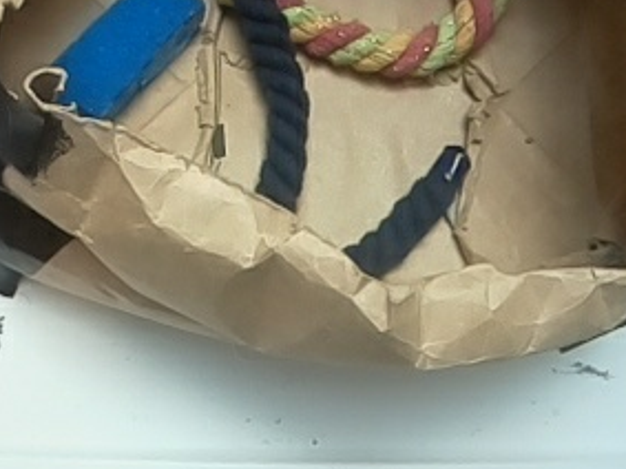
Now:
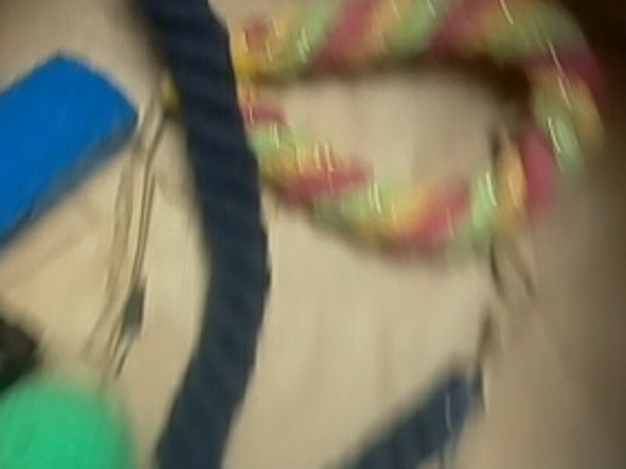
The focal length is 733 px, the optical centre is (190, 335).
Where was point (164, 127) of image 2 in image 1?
[223, 17]
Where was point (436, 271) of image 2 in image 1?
[424, 88]
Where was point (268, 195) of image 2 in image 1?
[300, 53]
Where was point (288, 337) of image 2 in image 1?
[326, 146]
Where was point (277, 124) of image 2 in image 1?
[299, 6]
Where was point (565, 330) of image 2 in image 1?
[524, 118]
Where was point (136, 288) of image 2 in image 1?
[218, 123]
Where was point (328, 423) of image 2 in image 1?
[363, 201]
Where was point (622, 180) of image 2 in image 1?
[549, 9]
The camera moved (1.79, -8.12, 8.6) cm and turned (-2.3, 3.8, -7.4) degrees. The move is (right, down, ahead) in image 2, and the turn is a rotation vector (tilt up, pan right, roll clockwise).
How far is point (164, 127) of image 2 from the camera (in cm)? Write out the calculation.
Match in image 1: (223, 17)
Lens distortion: small
Corrected for the turn = (223, 17) rotated by (2.3, -3.8, 7.4) degrees = (218, -14)
Parallax in y = -14 - 127 = -141 px
Pixels from centre = -14 - 335 = -349 px
Depth = (focal length · move down - pixels from centre · move ahead) / parallax = (733 · (-8.12) - (-349) · 8.6) / (-141) = (-5951.96 - (-3001.4)) / (-141) = -2950.56 / (-141) = 20.9 cm
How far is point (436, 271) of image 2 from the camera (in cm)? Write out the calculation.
Match in image 1: (424, 88)
Lens distortion: small
Corrected for the turn = (424, 88) rotated by (2.3, -3.8, 7.4) degrees = (406, 89)
Parallax in y = 89 - 271 = -182 px
Pixels from centre = 89 - 335 = -246 px
Depth = (focal length · move down - pixels from centre · move ahead) / parallax = (733 · (-8.12) - (-246) · 8.6) / (-182) = (-5951.96 - (-2115.6)) / (-182) = -3836.36 / (-182) = 21.1 cm
